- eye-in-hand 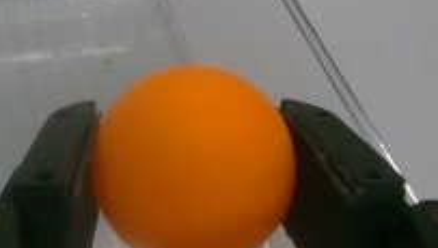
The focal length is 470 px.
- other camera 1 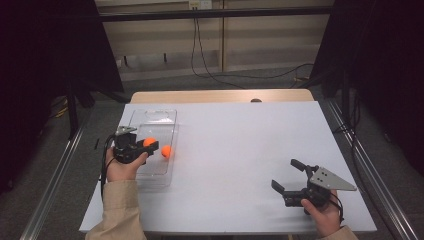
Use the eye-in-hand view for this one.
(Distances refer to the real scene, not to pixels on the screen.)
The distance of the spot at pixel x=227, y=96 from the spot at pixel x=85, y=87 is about 147 millimetres.
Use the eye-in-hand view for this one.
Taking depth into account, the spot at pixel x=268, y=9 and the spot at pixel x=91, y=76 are 114 millimetres apart.
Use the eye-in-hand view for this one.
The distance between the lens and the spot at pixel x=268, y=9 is 271 millimetres.
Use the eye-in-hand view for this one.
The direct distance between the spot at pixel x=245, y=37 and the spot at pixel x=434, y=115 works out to 107 millimetres.
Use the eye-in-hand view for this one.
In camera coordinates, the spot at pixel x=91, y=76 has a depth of 209 millimetres.
